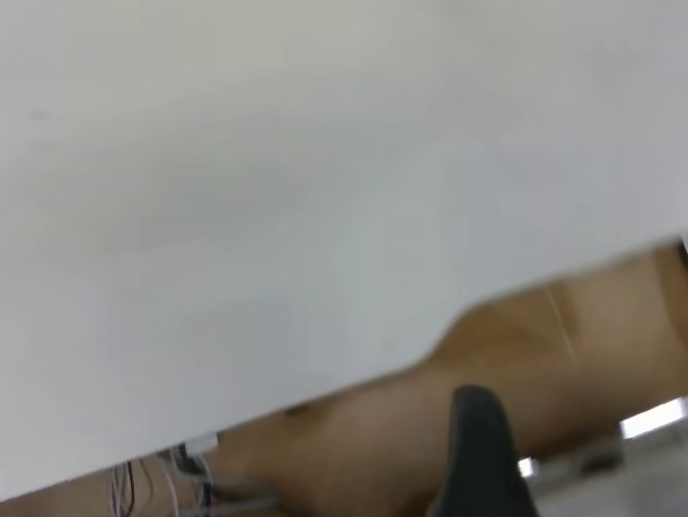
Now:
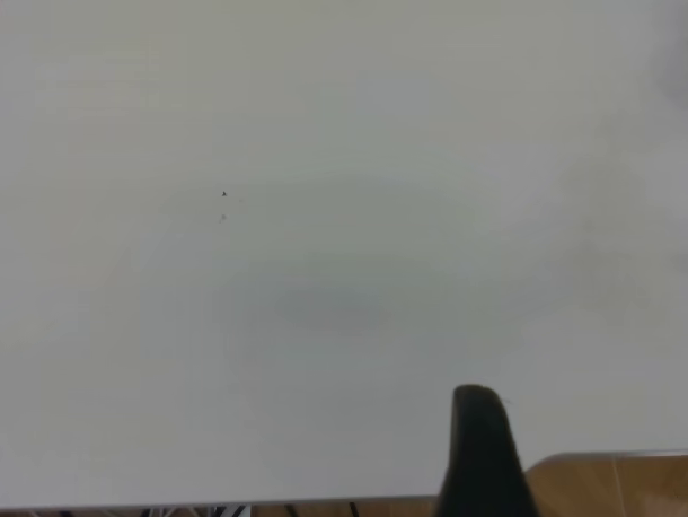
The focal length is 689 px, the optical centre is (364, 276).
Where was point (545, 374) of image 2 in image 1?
[441, 228]
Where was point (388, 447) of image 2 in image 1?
[301, 349]
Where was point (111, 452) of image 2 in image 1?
[10, 439]
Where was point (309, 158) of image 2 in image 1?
[122, 46]
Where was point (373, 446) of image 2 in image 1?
[286, 352]
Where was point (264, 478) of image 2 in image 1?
[183, 417]
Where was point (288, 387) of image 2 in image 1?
[179, 318]
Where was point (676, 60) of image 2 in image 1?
out of view
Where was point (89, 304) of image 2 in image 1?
out of view
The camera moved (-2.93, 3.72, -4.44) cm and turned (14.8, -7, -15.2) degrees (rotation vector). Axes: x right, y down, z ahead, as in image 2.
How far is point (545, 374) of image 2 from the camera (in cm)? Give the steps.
Match in image 1: (441, 228)
Lens distortion: small
With the camera's turn undone = (441, 228) rotated by (-14.8, 7, 15.2) degrees = (516, 441)
Disparity in y = 441 - 374 = 67 px
Pixels from centre = 441 - 276 = 165 px
Depth = (focal length * move down - pixels from centre * move ahead) / disparity = (689 * 3.72 - 165 * (-4.44)) / 67 = (2563.08 - (-732.6)) / 67 = 3295.68 / 67 = 49.2 cm
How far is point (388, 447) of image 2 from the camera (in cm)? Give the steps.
Match in image 1: (301, 349)
Lens distortion: small
With the camera's turn undone = (301, 349) rotated by (-14.8, 7, 15.2) degrees = (341, 526)
Disparity in y = 526 - 447 = 79 px
Pixels from centre = 526 - 276 = 250 px
Depth = (focal length * move down - pixels from centre * move ahead) / disparity = (689 * 3.72 - 250 * (-4.44)) / 79 = (2563.08 - (-1110)) / 79 = 3673.08 / 79 = 46.5 cm
